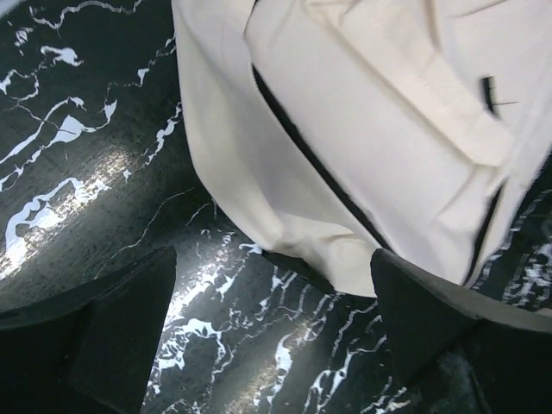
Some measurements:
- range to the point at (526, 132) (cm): 32.5
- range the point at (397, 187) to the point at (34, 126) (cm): 27.8
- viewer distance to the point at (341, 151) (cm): 28.1
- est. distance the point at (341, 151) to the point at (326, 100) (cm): 4.3
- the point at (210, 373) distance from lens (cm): 27.5
